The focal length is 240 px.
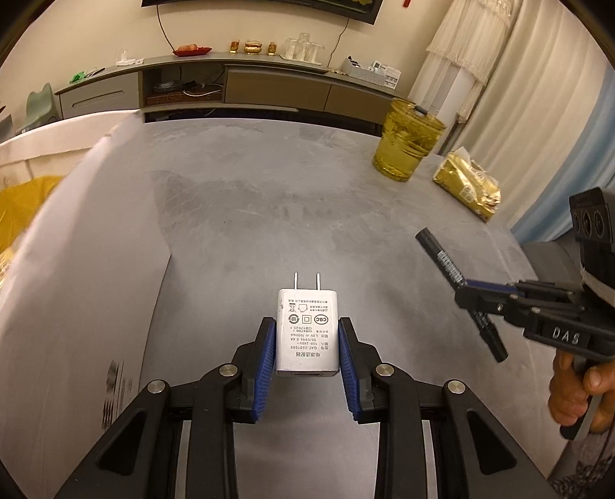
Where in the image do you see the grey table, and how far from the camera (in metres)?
(266,199), 0.243 metres

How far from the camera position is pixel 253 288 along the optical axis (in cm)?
17.8

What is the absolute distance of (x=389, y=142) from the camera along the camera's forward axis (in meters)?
0.311

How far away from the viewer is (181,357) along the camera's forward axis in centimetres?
13.2

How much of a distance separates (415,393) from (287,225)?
186 millimetres

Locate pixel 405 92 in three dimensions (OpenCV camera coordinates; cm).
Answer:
(76.0, -123.5, 148.3)

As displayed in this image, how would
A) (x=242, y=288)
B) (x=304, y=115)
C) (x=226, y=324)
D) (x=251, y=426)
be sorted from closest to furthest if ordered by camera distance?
(x=251, y=426) < (x=226, y=324) < (x=242, y=288) < (x=304, y=115)

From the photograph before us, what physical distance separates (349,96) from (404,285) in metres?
1.383

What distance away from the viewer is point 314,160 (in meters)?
0.319

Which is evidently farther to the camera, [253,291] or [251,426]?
[253,291]

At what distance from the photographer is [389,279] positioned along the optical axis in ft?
0.709

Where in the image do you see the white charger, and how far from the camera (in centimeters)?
(307, 332), 10.9 centimeters

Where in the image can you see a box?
(88,230)

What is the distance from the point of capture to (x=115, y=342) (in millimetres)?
83

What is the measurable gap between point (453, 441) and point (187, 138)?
1.290 feet

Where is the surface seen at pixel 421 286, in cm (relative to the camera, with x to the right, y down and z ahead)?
(11.4, 3.6, 22.1)

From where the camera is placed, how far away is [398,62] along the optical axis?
4.280 ft

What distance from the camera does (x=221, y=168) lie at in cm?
26.2

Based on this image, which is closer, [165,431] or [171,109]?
[165,431]

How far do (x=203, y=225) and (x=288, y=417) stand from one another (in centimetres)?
17.1
